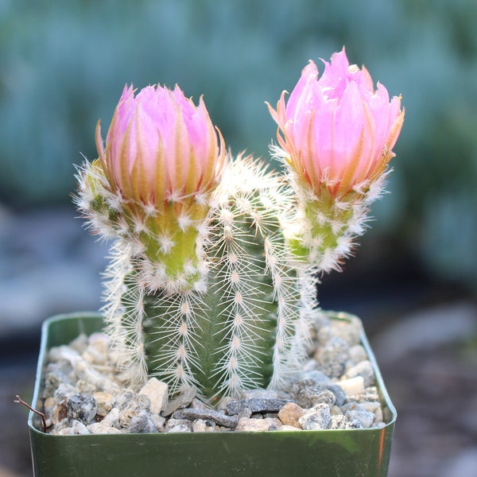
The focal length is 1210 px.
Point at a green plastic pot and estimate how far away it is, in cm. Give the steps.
Location: (209, 444)
Edge pixels: (28, 421), (387, 456)
Apparent size = √((387 - 28)² + (456 - 421)²) = 361 px
Physical size ≈ 6.2 cm
Distance from the camera = focal length × physical size / apparent size = 1210 × 6.2 / 361 = 20.8 cm
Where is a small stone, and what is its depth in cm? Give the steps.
Location: (206, 416)
Edge pixels: (174, 412), (237, 421)
Apparent size = √((237 - 174)² + (421 - 412)²) = 64 px
Physical size ≈ 1.2 cm
Distance from the camera = focal length × physical size / apparent size = 1210 × 1.2 / 64 = 22.7 cm
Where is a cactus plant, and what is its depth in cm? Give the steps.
Location: (230, 229)
Edge pixels: (120, 365), (363, 69)
Apparent size = √((363 - 120)² + (365 - 69)²) = 383 px
Physical size ≈ 7.3 cm
Distance from the camera = focal length × physical size / apparent size = 1210 × 7.3 / 383 = 23.1 cm
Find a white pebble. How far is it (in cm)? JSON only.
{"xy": [156, 394], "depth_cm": 23.0}
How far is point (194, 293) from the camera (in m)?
0.230
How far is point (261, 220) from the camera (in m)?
0.237
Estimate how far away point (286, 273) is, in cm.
23.7
